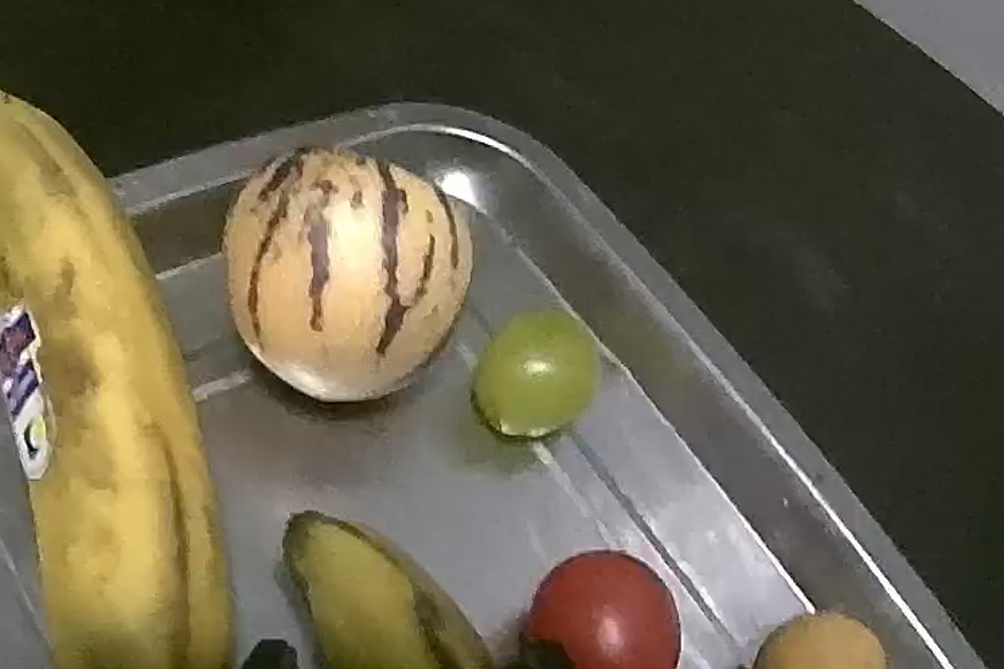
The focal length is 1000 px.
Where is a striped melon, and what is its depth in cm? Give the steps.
Position in the image: (348, 273)
Edges: (226, 217), (451, 330)
Size in the image = sqrt((451 - 226)^2 + (330 - 217)^2) = 252 px
Physical size ≈ 4.9 cm
Depth = focal length * physical size / size in the image = 1000 * 4.9 / 252 = 19.4 cm
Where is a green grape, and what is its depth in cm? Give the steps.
Position in the image: (536, 374)
Edges: (486, 426), (585, 327)
Size in the image = sqrt((585 - 486)^2 + (426 - 327)^2) = 140 px
Physical size ≈ 3.1 cm
Depth = focal length * physical size / size in the image = 1000 * 3.1 / 140 = 22.1 cm
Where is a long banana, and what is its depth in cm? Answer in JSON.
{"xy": [93, 407], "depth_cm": 16.8}
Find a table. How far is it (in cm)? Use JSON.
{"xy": [940, 300], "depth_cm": 29.5}
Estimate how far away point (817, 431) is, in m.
0.249
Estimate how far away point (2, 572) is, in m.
0.181
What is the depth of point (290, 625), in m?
0.189
